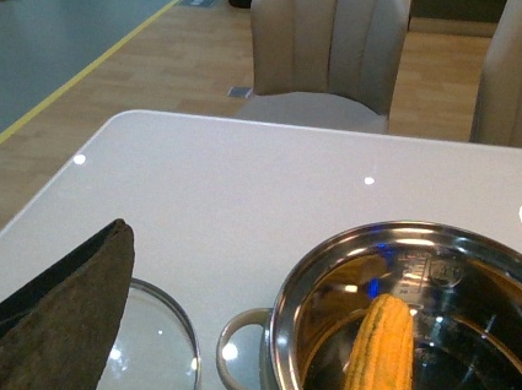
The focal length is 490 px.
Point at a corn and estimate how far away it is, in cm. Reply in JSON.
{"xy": [378, 379], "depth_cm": 29.8}
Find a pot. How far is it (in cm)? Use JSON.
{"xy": [488, 367], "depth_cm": 39.9}
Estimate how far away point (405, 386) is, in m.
0.303
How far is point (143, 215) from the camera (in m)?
0.656
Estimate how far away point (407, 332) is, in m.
0.336
